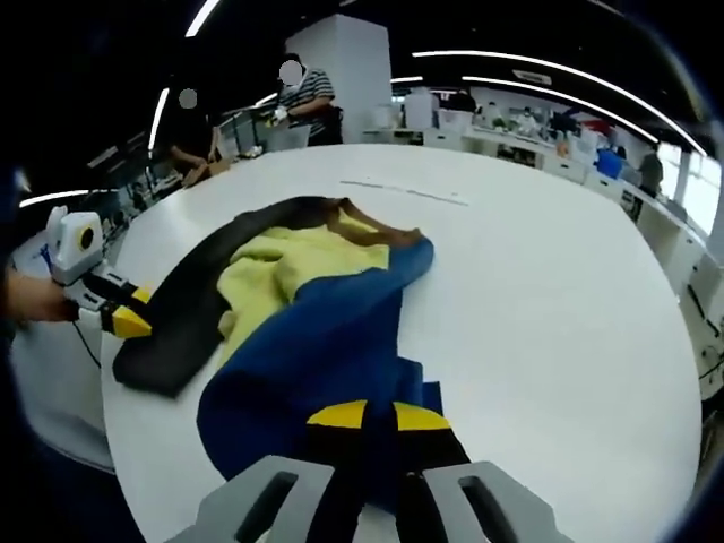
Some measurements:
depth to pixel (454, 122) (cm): 177
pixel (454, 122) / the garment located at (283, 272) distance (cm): 241
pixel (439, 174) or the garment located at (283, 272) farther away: pixel (439, 174)
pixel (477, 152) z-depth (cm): 222
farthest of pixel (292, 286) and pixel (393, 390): pixel (292, 286)
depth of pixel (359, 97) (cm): 232
